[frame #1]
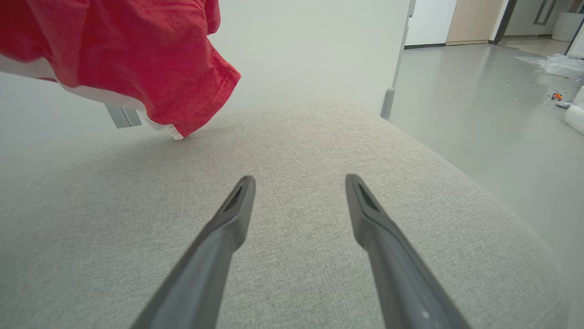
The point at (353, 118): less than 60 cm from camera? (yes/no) Yes.
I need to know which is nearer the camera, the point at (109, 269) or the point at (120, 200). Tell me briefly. The point at (109, 269), it seems.
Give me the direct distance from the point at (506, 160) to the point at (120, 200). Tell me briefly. About 157.3 cm apart.
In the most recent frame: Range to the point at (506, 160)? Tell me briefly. Roughly 112.4 cm from the viewpoint.
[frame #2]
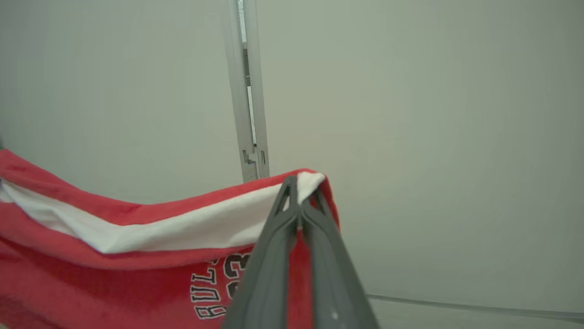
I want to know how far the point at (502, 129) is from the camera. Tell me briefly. Roughly 44.4 cm from the viewpoint.
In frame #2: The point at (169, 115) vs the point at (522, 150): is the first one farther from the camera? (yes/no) Yes.
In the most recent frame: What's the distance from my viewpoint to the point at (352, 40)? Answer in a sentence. The depth is 45.7 cm.
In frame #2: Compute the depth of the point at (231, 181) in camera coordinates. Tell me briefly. 60.4 cm or so.
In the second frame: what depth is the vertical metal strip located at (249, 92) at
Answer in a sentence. The camera is 53.5 cm from the vertical metal strip located at (249, 92).
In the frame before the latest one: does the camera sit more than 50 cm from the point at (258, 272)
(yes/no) No.
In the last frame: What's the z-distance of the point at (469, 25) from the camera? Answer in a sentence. It's about 40.8 cm away.
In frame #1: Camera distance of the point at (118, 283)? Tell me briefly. Looks like 17.8 cm.
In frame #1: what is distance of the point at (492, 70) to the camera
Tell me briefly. Maybe 241.4 cm.
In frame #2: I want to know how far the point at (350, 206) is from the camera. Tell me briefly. Depth: 55.4 cm.
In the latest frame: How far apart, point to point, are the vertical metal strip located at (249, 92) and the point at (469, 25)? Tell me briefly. Just about 46.5 cm.
